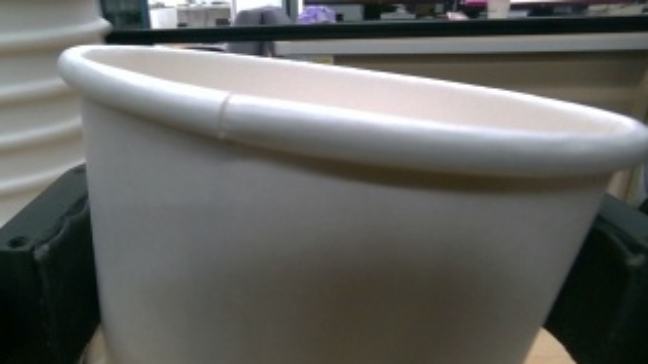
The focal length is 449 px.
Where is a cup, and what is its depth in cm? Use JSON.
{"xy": [332, 247], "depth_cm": 4.9}
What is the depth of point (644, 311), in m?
0.063
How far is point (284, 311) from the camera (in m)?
0.053
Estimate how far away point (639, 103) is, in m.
1.394
